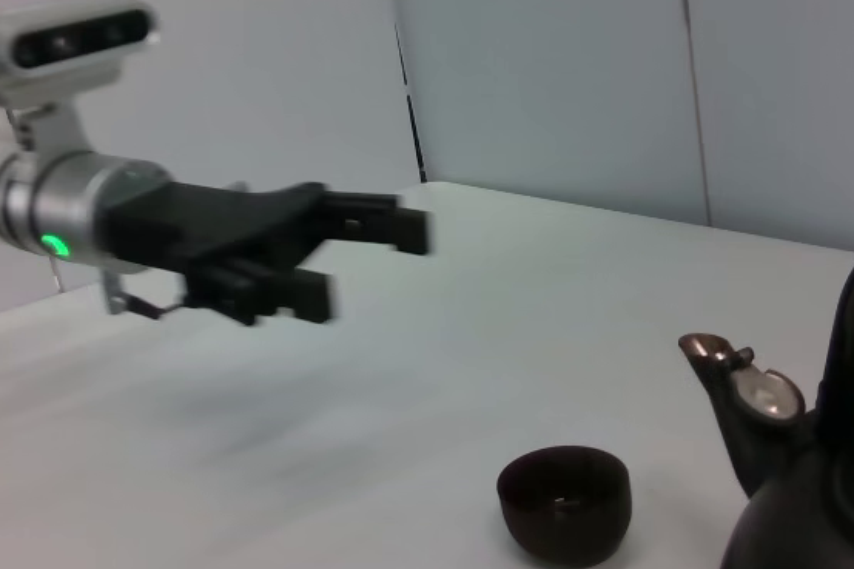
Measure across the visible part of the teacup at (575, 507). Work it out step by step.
True size ~ 4.8 cm
Edge pixels: (501, 507), (631, 507)
Size in the image = 631 - 501 = 130 px
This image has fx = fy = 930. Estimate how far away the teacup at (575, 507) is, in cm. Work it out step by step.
Distance = focal length * true size / size in the image = 930 * 4.8 / 130 = 34.3 cm
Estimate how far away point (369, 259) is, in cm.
79.7
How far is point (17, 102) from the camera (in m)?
0.442
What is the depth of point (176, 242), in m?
0.422
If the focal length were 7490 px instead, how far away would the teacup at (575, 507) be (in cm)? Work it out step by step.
Distance = focal length * true size / size in the image = 7490 * 4.8 / 130 = 276.6 cm
